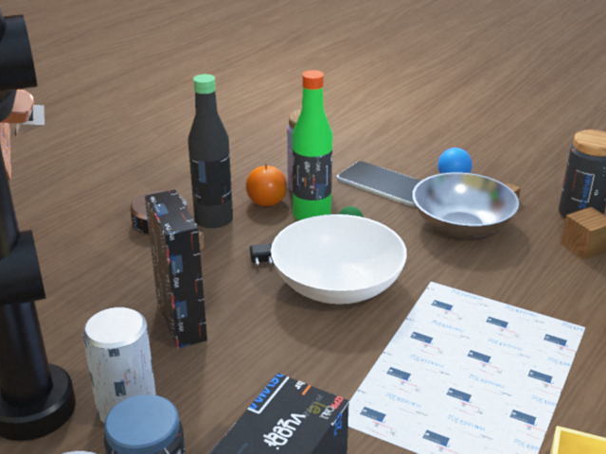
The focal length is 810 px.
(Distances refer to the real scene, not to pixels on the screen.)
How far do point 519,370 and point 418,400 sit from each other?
0.451ft

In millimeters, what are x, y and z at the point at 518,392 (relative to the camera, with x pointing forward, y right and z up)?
(938, 250, -192)

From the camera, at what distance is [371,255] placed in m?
1.146

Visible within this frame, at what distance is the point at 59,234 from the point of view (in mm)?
1224

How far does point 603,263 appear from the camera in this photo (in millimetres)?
1158

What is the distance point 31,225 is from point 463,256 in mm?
654

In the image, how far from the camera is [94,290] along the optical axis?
1.104m

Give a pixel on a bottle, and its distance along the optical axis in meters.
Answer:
(311, 152), 1.186 meters

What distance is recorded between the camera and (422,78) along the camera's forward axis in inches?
68.92

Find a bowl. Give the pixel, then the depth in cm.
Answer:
(338,257), 115.9 cm

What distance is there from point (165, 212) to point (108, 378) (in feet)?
0.687

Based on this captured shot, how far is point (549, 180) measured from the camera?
136.6 centimetres

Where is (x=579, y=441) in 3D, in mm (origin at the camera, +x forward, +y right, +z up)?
(827, 284, -220)

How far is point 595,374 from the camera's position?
963 mm

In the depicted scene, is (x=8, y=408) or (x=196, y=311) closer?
(x=8, y=408)

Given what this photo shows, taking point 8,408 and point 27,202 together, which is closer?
point 8,408

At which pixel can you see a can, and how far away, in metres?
[117,357], 0.833 metres

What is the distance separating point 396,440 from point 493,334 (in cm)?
22.6

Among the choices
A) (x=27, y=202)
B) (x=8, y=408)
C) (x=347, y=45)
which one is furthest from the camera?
(x=347, y=45)

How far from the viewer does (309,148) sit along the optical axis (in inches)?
46.54
